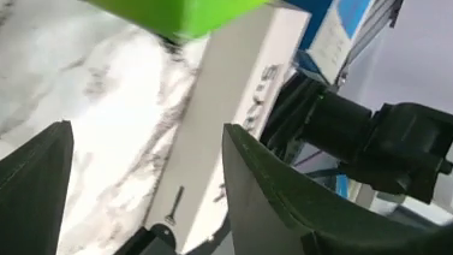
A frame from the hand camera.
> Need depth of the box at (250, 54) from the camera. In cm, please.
About 26.4 cm from the camera.
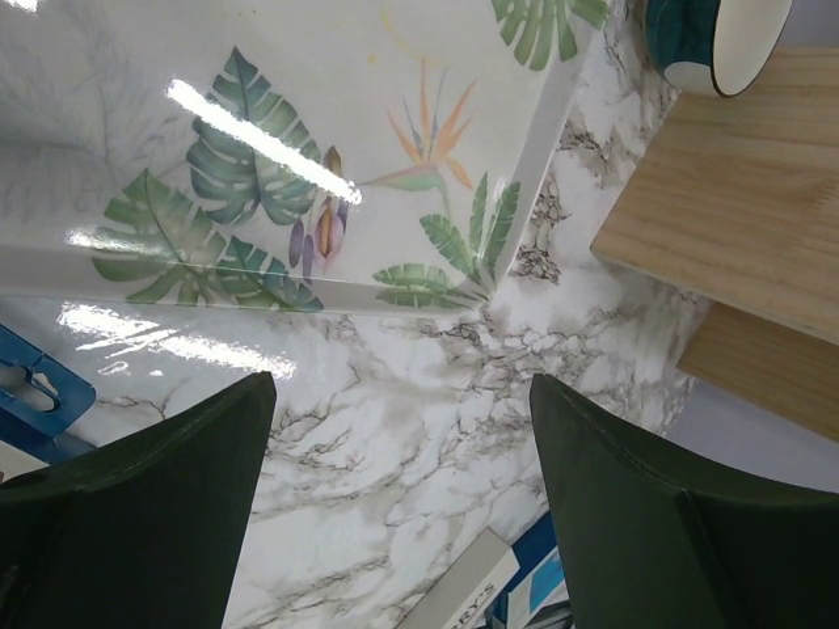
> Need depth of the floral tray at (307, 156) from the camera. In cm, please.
About 22.0 cm from the camera.
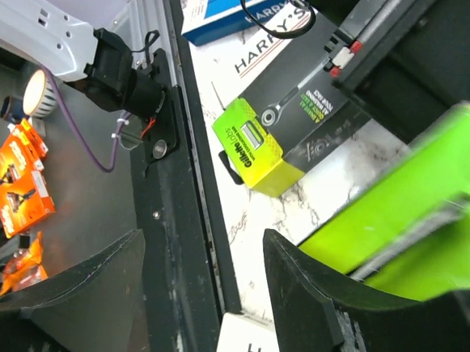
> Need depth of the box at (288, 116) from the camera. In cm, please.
About 29.8 cm from the camera.
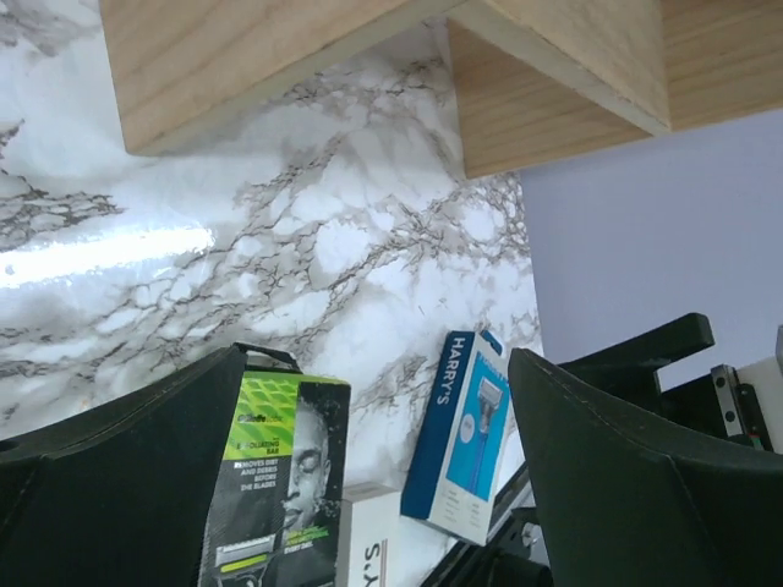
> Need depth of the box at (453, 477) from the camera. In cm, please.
About 44.9 cm from the camera.
